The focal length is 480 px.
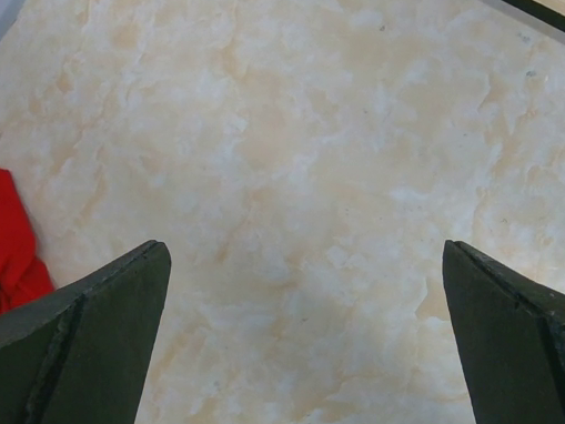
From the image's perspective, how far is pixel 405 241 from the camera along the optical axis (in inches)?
13.36

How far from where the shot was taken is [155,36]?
0.409 metres

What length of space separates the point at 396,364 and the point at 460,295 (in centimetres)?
22.5

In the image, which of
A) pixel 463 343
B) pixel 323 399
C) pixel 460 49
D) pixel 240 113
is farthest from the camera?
pixel 240 113

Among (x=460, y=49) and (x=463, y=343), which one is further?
(x=460, y=49)

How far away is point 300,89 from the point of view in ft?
1.204

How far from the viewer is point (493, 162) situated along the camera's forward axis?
0.322 meters

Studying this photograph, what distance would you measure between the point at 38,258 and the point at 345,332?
10.99 inches

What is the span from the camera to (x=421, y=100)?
13.30 inches

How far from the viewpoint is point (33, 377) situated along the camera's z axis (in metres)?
0.080

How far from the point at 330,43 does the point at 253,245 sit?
0.166 m

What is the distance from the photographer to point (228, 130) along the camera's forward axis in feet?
1.265

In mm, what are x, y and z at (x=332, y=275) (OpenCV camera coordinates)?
(37, 47, 356)

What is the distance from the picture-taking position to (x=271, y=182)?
14.68 inches

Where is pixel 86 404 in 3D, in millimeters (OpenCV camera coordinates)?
(-39, 38, 98)

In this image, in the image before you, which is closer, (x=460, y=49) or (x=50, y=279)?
(x=460, y=49)

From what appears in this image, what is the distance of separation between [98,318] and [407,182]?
273 millimetres

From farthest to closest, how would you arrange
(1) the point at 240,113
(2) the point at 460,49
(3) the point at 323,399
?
(1) the point at 240,113 → (3) the point at 323,399 → (2) the point at 460,49

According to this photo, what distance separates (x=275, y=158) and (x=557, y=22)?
219mm

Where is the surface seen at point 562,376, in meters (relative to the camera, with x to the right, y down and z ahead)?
(0.048, 0.028, 0.081)

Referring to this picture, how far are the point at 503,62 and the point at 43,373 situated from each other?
1.093ft

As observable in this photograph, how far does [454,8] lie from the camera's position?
0.331 metres

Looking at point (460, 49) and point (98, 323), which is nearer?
point (98, 323)
